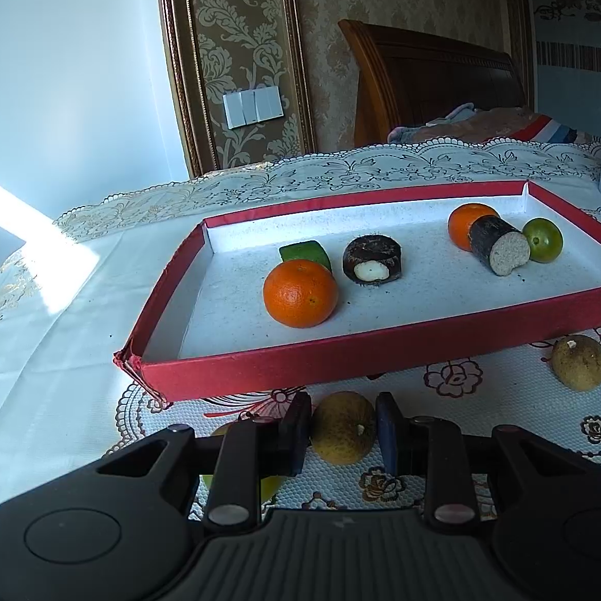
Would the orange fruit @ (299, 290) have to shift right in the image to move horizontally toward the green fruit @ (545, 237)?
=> Yes
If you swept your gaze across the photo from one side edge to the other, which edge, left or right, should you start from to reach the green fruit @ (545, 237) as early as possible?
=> Right
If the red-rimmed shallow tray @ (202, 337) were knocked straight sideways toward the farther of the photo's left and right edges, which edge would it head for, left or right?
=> Right
